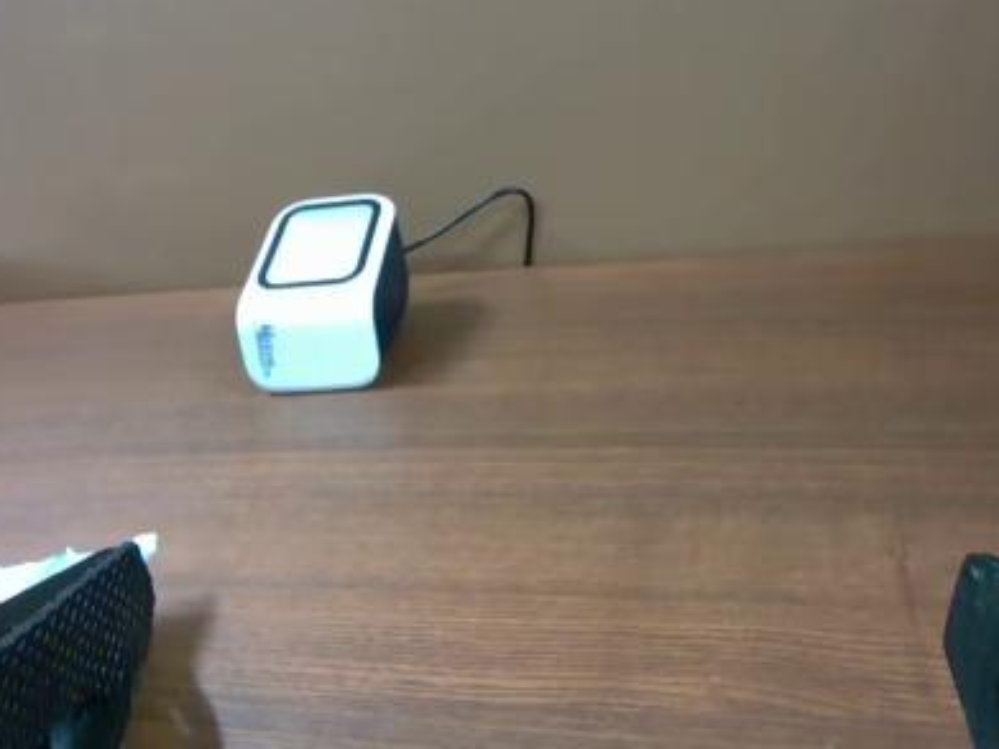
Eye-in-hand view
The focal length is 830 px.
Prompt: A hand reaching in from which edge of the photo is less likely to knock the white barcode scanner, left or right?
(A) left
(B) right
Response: B

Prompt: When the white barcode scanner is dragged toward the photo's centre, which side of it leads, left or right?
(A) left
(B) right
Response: B

